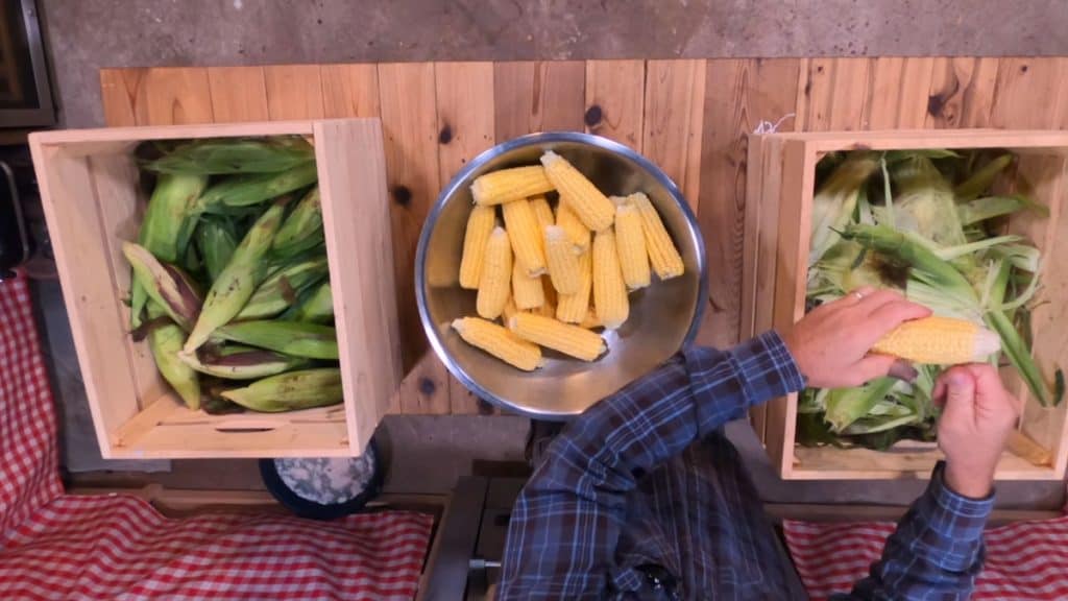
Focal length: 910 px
In the real world, how wide is the stainless steel bowl?
Options: 0.4 m | 0.2 m
0.4 m
Please tell me whether the pile of corn husks or the wooden plank seen at [410, 214] is farther from the camera.
Options: the wooden plank | the pile of corn husks
the wooden plank
Determine the physical width of the pile of corn husks.
Options: 0.2 m | 0.3 m
0.3 m
what depth is the wooden crate seen at [103, 283] at
Options: 2.8 m | 1.3 m
1.3 m
